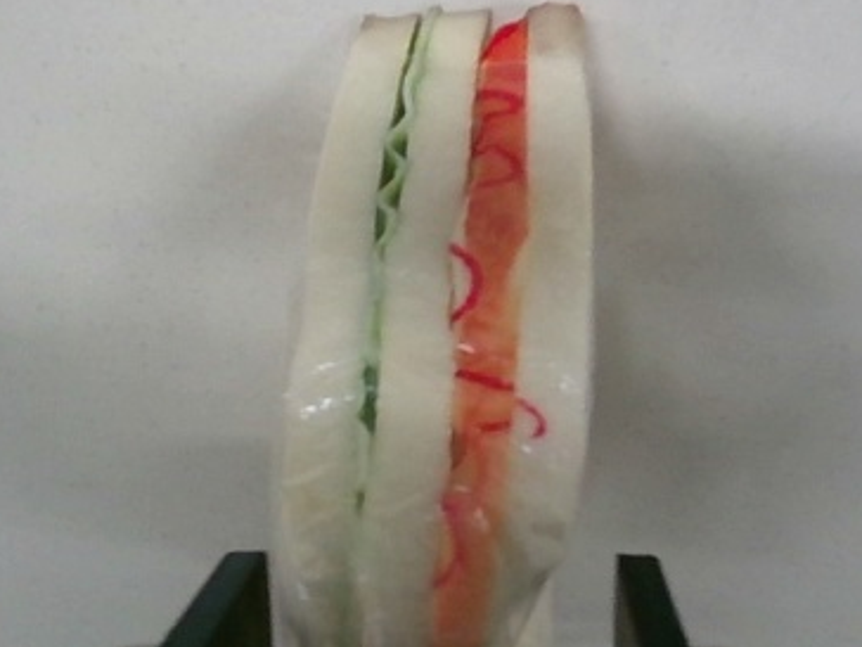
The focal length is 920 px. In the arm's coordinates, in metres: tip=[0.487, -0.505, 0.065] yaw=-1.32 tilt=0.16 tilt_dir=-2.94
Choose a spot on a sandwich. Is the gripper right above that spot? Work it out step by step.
Sandwich: pixel (441, 404)
Spot straight below the gripper: (447, 591)
Offset right in the image ≈ 0.001 m
Offset up in the image ≈ 0.044 m
Image right, in the arm's axes = (cos(yaw), sin(yaw)) = (cos(-1.32), sin(-1.32)) = (0.248, -0.969)
Image up, in the arm's axes = (-sin(yaw), cos(yaw)) = (0.969, 0.248)
Move = offset right × image right + offset up × image up = 0.001 × (0.248, -0.969) + 0.044 × (0.969, 0.248) = (0.043, 0.010) m
Goal = tip + move = (0.487, -0.505) + (0.043, 0.010) = (0.530, -0.495) m
Distance to move = √(0.043² + 0.010²) = 0.044 m
Lined up (within 0.02 m)? 0.044 ≥ 0.02, so no
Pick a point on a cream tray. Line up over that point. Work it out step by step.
Cream tray: pixel (39, 190)
Spot straight below the gripper: (447, 591)
Offset right in the image ≈ -0.094 m
Offset up in the image ≈ 0.061 m
Image right, in the arm's axes = (cos(yaw), sin(yaw)) = (cos(-1.32), sin(-1.32)) = (0.248, -0.969)
Image up, in the arm's axes = (-sin(yaw), cos(yaw)) = (0.969, 0.248)
Move = offset right × image right + offset up × image up = -0.094 × (0.248, -0.969) + 0.061 × (0.969, 0.248) = (0.036, 0.106) m
Goal = tip + move = (0.487, -0.505) + (0.036, 0.106) = (0.523, -0.399) m
Distance to move = √(0.036² + 0.106²) = 0.112 m
Lined up to begin with (within 0.02 m)? 0.112 ≥ 0.02, so no
